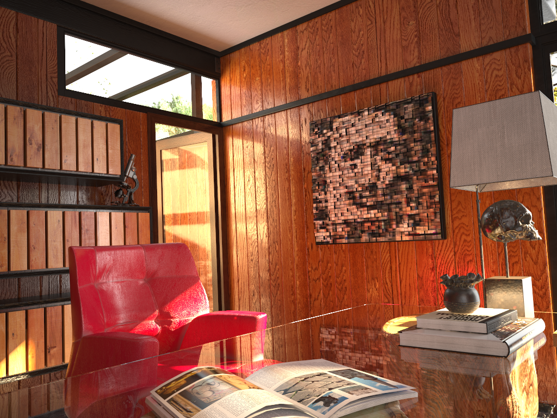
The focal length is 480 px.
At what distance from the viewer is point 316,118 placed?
3.45 metres

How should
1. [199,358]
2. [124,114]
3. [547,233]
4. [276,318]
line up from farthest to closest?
1. [276,318]
2. [124,114]
3. [547,233]
4. [199,358]

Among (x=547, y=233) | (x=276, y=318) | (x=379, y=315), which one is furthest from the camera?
(x=276, y=318)

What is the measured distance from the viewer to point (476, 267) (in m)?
2.70

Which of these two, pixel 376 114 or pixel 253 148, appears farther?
pixel 253 148

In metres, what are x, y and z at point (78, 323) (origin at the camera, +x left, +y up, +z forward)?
(0.71, -0.41, 1.71)

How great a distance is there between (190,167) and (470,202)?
7.83 feet

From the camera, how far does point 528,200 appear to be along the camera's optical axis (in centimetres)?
254

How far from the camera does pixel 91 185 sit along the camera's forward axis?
10.1 ft

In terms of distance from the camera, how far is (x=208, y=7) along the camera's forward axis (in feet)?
10.9

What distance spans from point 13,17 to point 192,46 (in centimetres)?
136

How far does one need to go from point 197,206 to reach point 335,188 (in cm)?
140

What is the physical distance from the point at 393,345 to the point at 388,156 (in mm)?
1851

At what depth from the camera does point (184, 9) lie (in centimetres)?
335

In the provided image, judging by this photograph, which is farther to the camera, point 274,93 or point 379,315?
point 274,93

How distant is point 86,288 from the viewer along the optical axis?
1.83 m

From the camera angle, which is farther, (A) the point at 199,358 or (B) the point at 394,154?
(B) the point at 394,154

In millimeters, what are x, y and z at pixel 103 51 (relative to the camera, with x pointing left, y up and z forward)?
(1201, 1078, 3314)

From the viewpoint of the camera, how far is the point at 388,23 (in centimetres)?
310

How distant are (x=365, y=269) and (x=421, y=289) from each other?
397 millimetres

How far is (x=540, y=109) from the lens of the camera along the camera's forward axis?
149 cm

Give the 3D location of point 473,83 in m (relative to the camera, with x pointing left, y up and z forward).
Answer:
(-1.11, 0.71, 2.74)

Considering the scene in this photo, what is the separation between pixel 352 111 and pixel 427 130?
1.79 ft
